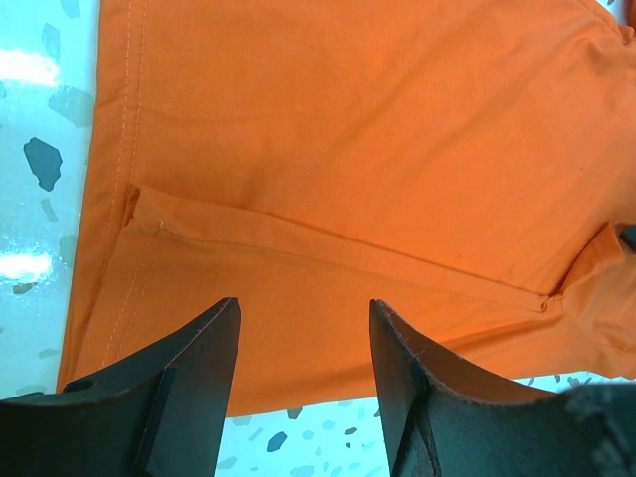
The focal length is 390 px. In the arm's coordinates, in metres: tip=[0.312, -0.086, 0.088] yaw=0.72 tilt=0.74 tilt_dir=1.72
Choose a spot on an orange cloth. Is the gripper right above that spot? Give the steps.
Orange cloth: pixel (303, 159)
Going straight down, the gripper lands at: (246, 256)
Gap right in the image ≈ 0.036 m
Gap up in the image ≈ 0.053 m
Image right, in the arm's axes = (cos(yaw), sin(yaw)) = (cos(0.72), sin(0.72)) = (0.752, 0.659)
Image up, in the arm's axes = (-sin(yaw), cos(yaw)) = (-0.659, 0.752)
Move = gap right · image right + gap up · image up = 0.036 · (0.752, 0.659) + 0.053 · (-0.659, 0.752) = (-0.008, 0.064) m
Goal = tip + move = (0.312, -0.086) + (-0.008, 0.064) = (0.304, -0.022) m
Distance to move = √((-0.008)² + 0.064²) = 0.064 m
Lined up (within 0.02 m)? 0.064 ≥ 0.02, so no
